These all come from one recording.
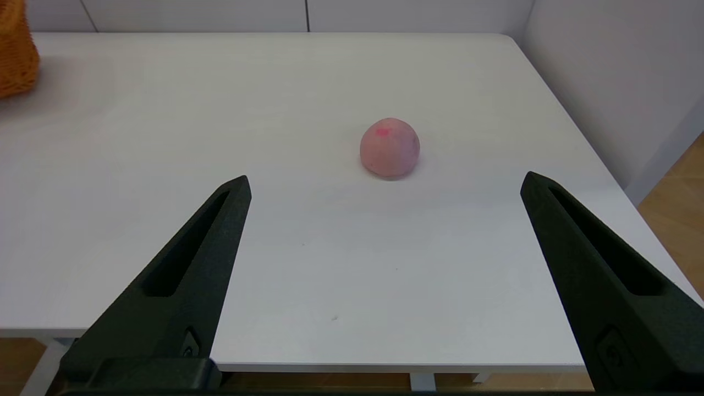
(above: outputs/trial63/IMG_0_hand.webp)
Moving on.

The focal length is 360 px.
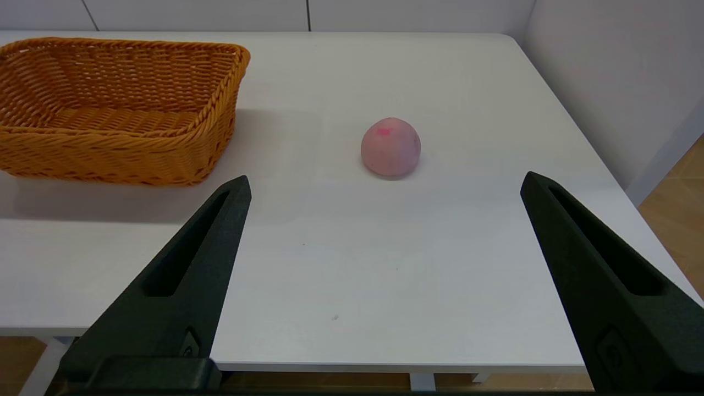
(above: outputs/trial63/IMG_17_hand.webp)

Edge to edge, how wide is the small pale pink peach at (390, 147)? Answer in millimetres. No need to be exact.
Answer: 62 mm.
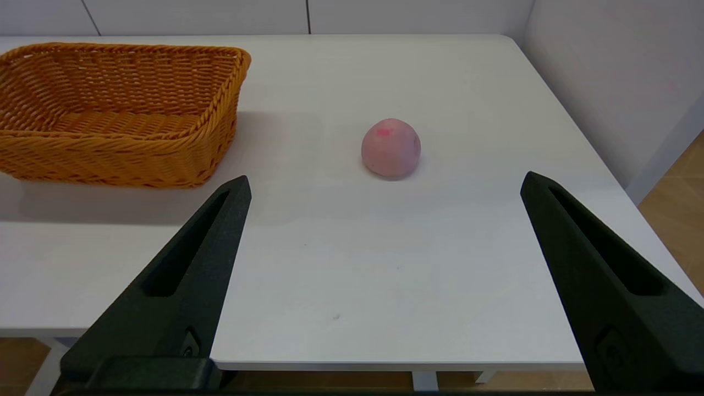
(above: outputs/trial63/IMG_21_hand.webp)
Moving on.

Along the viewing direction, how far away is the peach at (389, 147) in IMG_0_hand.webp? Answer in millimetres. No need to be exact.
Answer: 357 mm.
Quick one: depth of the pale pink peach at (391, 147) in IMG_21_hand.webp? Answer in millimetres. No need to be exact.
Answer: 359 mm.
